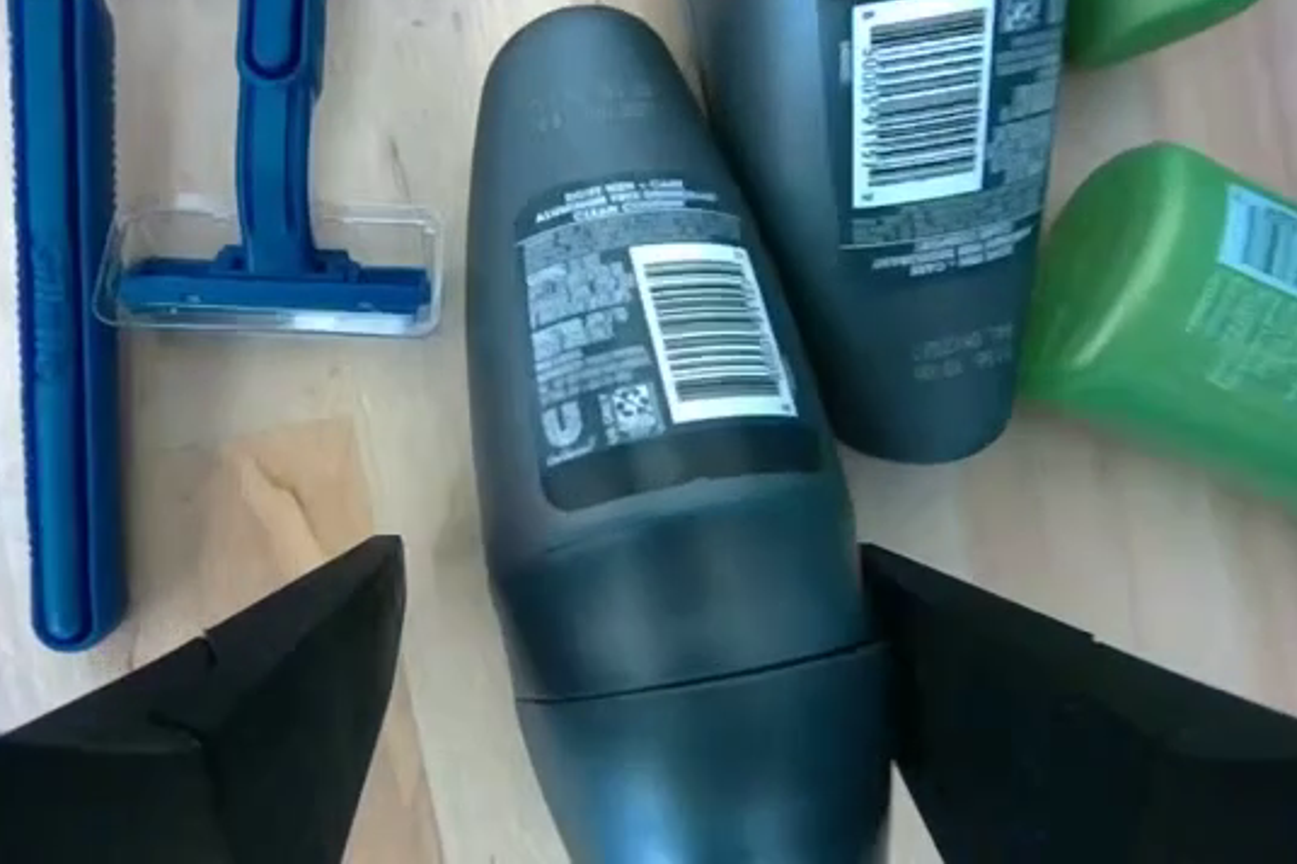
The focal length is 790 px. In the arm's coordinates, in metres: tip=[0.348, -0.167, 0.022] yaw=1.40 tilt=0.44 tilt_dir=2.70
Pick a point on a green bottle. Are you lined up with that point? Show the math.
Green bottle: at (1191, 308)
Going straight down, the gripper lands at: (626, 573)
Gap right in the picture: about 0.069 m
Gap up in the picture: about 0.034 m
Picture right, in the arm's axes = (cos(yaw), sin(yaw)) = (cos(1.40), sin(1.40)) = (0.170, 0.985)
Picture up, in the arm's axes = (-sin(yaw), cos(yaw)) = (-0.985, 0.170)
Move = gap right * picture right + gap up * picture up = 0.069 * (0.170, 0.985) + 0.034 * (-0.985, 0.170) = (-0.022, 0.074) m
New position = tip + move = (0.348, -0.167) + (-0.022, 0.074) = (0.326, -0.093) m
Distance to move = sqrt((-0.022)^2 + 0.074^2) = 0.077 m
Lined up (within 0.02 m)? 0.077 >= 0.02, so no
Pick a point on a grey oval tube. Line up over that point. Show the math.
Grey oval tube: at (669, 453)
Going straight down, the gripper lands at: (626, 573)
Gap right in the picture: about -0.002 m
Gap up in the picture: about 0.015 m
Picture right, in the arm's axes = (cos(yaw), sin(yaw)) = (cos(1.40), sin(1.40)) = (0.170, 0.985)
Picture up, in the arm's axes = (-sin(yaw), cos(yaw)) = (-0.985, 0.170)
Move = gap right * picture right + gap up * picture up = -0.002 * (0.170, 0.985) + 0.015 * (-0.985, 0.170) = (-0.015, 0.001) m
New position = tip + move = (0.348, -0.167) + (-0.015, 0.001) = (0.333, -0.166) m
Distance to move = sqrt((-0.015)^2 + 0.001^2) = 0.015 m
Lined up before moving (within 0.02 m)? 0.015 < 0.02, so yes
